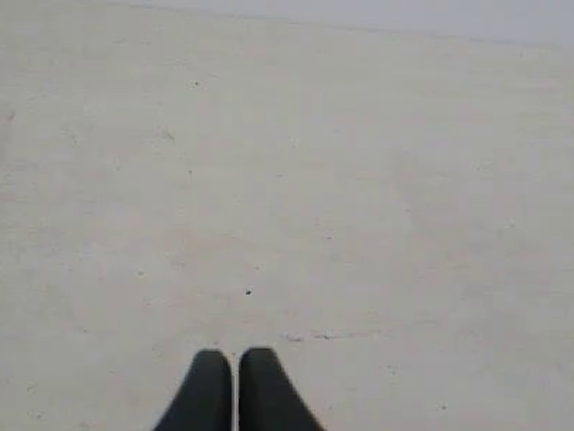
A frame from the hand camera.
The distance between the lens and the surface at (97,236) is 15.5 in.
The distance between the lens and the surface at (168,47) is 23.6 in.
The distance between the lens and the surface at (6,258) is 14.6 in.
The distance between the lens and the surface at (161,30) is 24.6 in.
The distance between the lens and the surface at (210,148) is 19.0 in.
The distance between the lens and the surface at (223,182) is 17.8 in.
